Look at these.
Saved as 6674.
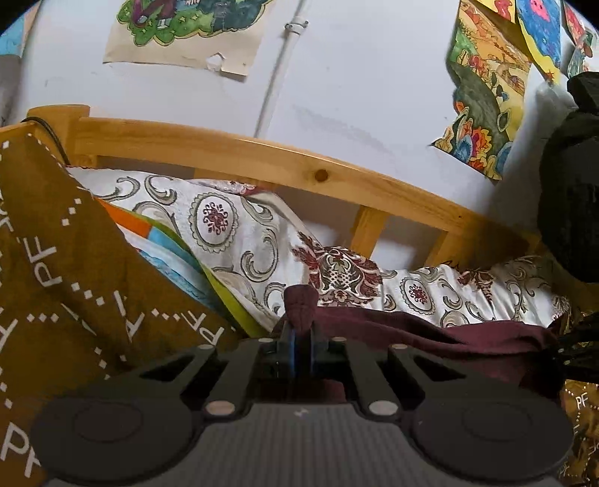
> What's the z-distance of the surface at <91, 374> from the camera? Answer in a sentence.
The surface at <91, 374> has a depth from the camera of 4.7 inches.
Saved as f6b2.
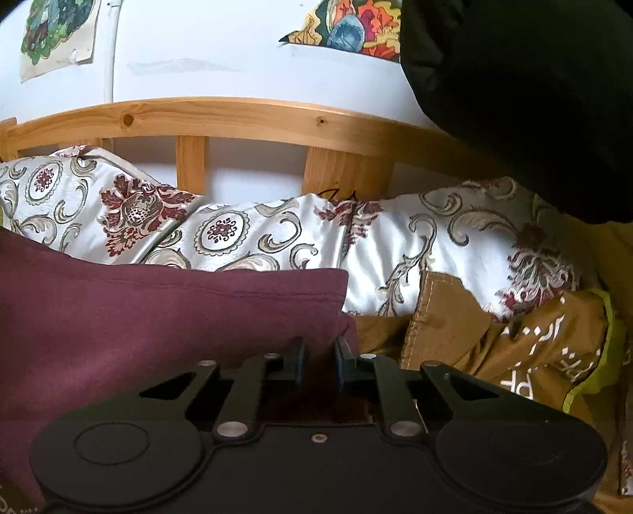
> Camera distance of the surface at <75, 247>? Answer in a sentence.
In camera coordinates, the surface at <75, 247> has a depth of 11.6 inches.
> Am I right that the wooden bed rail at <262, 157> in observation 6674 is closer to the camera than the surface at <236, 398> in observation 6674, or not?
no
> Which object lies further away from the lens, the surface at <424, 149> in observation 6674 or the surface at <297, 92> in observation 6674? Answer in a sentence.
Between the surface at <424, 149> in observation 6674 and the surface at <297, 92> in observation 6674, the one lying at greater depth is the surface at <424, 149> in observation 6674.
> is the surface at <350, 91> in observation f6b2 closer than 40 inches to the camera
yes
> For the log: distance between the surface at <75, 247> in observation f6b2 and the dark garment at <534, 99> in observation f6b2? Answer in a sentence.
The actual distance between the surface at <75, 247> in observation f6b2 and the dark garment at <534, 99> in observation f6b2 is close to 19.2 inches.
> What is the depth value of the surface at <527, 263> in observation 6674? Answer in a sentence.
Relative to the camera, the surface at <527, 263> in observation 6674 sits at a depth of 17.6 inches.
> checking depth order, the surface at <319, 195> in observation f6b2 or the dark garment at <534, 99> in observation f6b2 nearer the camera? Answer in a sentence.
The nearer to the camera, of the surface at <319, 195> in observation f6b2 and the dark garment at <534, 99> in observation f6b2, is the dark garment at <534, 99> in observation f6b2.
